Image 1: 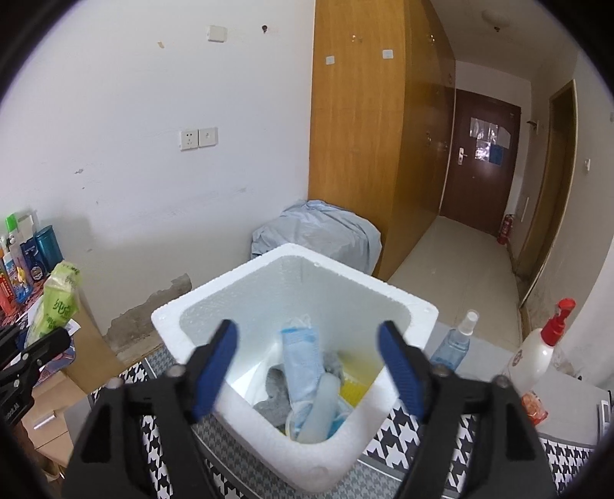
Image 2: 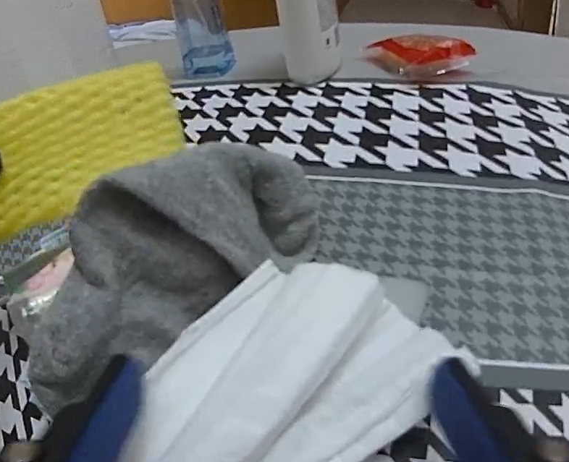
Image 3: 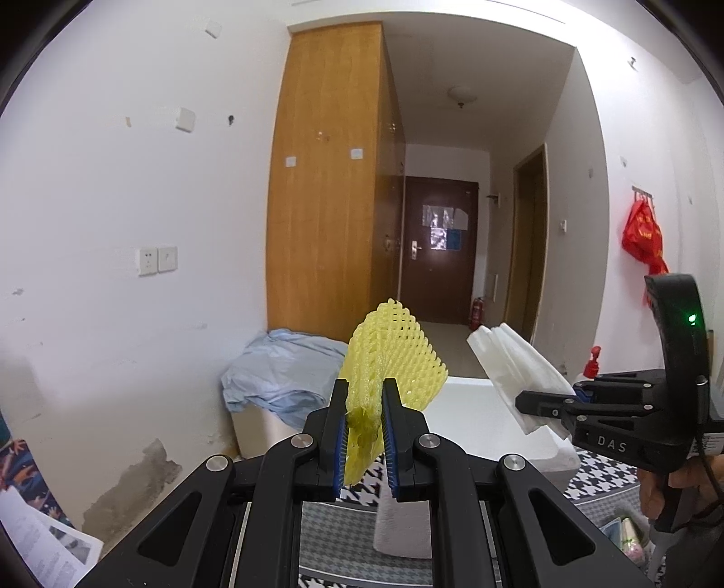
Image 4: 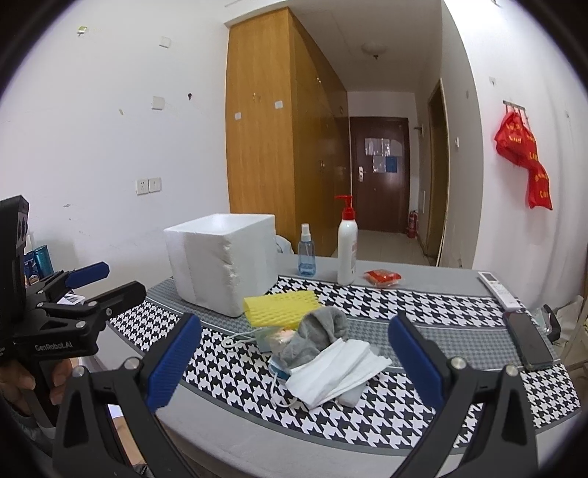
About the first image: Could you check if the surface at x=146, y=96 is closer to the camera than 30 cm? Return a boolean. false
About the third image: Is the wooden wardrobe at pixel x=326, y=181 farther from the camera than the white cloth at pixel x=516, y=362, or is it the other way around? the wooden wardrobe
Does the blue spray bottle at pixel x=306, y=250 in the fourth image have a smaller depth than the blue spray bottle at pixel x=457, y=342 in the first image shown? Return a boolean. false
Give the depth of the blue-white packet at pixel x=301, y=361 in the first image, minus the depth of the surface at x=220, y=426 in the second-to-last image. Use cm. -90.4 cm
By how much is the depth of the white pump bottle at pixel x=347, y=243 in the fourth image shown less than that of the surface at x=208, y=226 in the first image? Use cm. 58.3 cm
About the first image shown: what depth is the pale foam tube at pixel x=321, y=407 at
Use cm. 18.1 cm
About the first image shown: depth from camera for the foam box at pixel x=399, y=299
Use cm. 19.0 cm
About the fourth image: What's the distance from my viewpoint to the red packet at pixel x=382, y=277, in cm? 48.4 cm
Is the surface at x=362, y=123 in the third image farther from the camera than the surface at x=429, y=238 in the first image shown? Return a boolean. false
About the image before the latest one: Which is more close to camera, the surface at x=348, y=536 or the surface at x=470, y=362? the surface at x=348, y=536
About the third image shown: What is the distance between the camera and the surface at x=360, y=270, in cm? 139.2 cm
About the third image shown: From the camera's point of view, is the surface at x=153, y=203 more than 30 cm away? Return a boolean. true
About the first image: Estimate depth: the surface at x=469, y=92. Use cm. 205.6 cm
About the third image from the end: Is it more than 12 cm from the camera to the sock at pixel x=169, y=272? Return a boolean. true
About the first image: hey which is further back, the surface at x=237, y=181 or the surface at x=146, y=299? the surface at x=237, y=181
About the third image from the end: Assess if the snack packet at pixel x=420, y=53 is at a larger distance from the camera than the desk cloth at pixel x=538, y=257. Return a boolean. true
